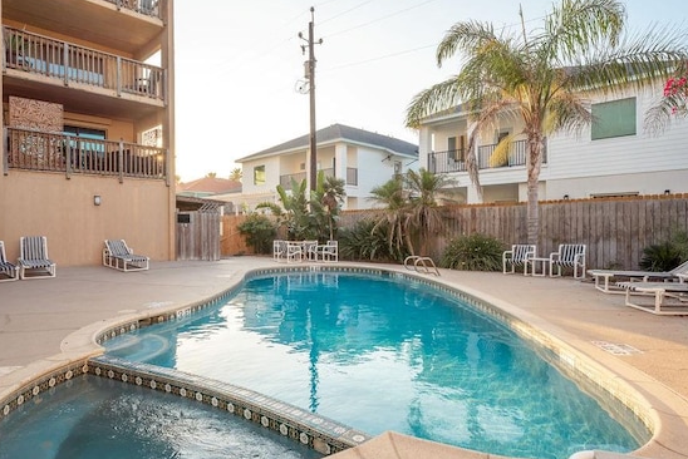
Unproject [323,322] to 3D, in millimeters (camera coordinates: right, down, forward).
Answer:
(-379, 1694, 7915)

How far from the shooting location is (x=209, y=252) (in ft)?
54.9

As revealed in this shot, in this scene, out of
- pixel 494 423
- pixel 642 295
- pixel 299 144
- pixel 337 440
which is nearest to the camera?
pixel 337 440

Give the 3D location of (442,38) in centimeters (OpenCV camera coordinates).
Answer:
(272, -530, 1237)

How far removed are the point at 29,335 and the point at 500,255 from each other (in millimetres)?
12012

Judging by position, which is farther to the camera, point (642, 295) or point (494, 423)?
point (642, 295)

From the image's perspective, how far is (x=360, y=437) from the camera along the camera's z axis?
3.14 meters

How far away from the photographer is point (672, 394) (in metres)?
3.58

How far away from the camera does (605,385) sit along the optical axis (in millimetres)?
4155

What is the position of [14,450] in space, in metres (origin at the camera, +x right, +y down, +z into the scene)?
(-2.46, 1.66, 3.18)

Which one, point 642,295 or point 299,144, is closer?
point 642,295

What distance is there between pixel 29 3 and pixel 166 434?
14.9 metres

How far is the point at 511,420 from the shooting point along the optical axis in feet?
13.2

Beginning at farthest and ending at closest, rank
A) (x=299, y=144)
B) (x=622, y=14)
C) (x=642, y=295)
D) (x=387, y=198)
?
(x=299, y=144), (x=387, y=198), (x=622, y=14), (x=642, y=295)

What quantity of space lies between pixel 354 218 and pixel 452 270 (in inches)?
208

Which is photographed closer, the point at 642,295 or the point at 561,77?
the point at 642,295

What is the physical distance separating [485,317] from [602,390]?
364cm

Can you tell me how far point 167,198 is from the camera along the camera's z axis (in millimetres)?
15235

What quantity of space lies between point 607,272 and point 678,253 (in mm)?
3150

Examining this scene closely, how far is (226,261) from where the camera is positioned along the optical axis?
16675mm

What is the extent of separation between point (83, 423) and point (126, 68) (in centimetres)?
1420

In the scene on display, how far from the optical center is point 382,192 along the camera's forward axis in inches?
615

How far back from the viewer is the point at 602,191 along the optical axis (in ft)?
56.9
